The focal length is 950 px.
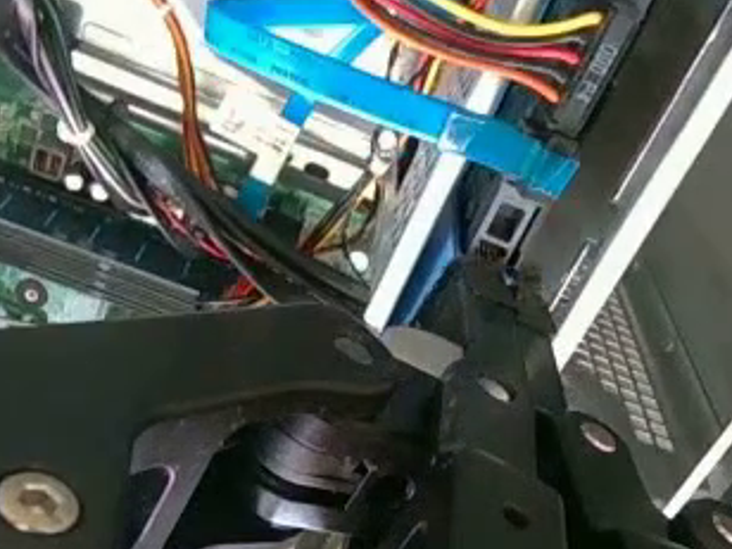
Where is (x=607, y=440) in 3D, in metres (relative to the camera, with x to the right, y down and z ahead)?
(0.032, 0.022, 0.123)

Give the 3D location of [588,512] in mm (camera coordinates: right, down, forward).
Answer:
(26, 27, 105)

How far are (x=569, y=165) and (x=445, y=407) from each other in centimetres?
7.6

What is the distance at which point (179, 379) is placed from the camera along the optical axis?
0.093 metres

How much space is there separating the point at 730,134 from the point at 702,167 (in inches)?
0.61

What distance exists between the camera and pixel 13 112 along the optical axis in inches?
13.04

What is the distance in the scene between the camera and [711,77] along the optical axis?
176mm

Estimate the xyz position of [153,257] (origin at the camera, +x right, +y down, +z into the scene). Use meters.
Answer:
(-0.073, -0.005, 0.334)

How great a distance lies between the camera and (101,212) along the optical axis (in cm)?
33.6

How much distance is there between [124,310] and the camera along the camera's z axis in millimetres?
360

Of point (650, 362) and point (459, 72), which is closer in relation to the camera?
point (459, 72)

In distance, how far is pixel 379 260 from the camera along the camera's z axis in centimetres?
23.5

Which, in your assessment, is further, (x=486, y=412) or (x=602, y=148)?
(x=602, y=148)

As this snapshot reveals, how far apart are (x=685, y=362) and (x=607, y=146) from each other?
11.5cm

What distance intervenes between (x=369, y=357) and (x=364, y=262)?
6.94 inches

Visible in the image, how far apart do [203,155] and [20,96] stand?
79 millimetres

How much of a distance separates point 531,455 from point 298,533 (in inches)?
1.17

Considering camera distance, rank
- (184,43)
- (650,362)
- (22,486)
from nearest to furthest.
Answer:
(22,486)
(650,362)
(184,43)

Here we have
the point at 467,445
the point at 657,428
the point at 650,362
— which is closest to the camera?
the point at 467,445

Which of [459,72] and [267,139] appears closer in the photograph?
[459,72]

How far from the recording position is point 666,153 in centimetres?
18.3

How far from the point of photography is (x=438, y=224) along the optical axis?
20.1 cm

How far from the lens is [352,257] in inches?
11.48
